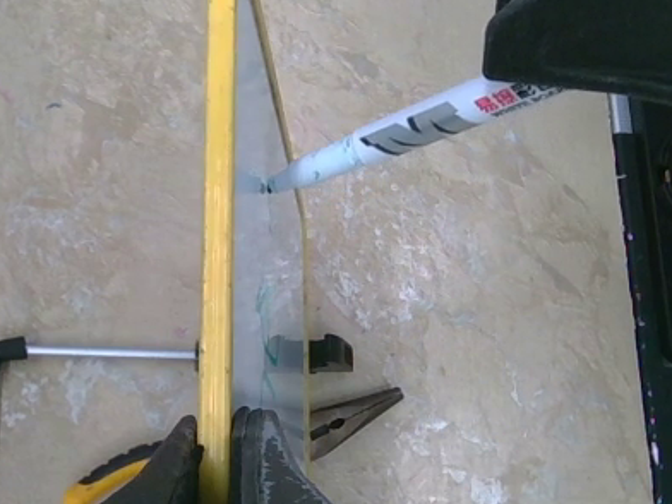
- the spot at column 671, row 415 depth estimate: 38.8 cm
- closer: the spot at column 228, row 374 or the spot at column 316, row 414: The spot at column 228, row 374
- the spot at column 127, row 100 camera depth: 37.7 cm
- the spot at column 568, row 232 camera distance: 41.0 cm
